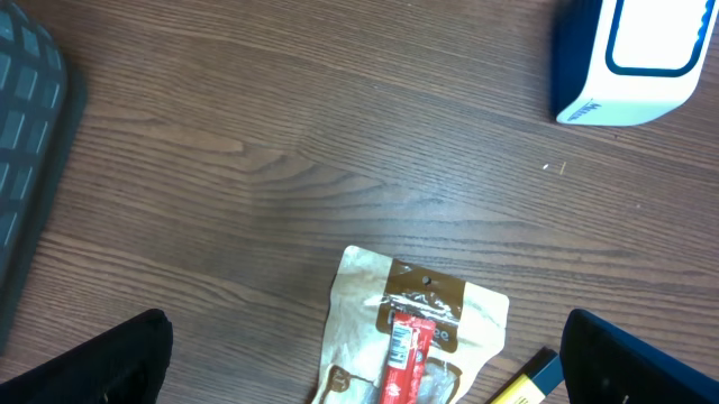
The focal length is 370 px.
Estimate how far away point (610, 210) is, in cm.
33.6
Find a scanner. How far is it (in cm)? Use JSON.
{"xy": [635, 56], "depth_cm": 27.2}
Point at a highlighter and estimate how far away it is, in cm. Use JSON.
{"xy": [528, 380], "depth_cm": 31.3}
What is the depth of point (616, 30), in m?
0.27
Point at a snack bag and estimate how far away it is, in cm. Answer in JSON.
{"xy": [416, 336], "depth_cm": 29.1}
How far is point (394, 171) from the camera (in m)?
0.33
